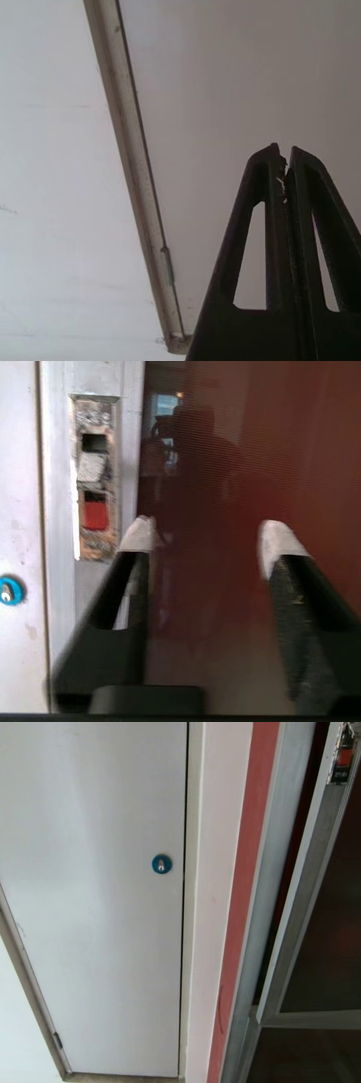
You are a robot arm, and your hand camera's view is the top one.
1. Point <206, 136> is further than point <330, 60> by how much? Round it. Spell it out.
Eleven centimetres.
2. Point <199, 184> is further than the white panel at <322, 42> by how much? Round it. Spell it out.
Nineteen centimetres.
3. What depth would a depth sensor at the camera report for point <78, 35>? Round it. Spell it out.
Sixty-four centimetres.
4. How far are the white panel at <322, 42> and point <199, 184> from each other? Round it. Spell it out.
Thirty centimetres.
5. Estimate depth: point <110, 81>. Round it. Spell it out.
Sixty-nine centimetres.
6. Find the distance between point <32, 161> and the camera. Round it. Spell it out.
Seventy-eight centimetres.
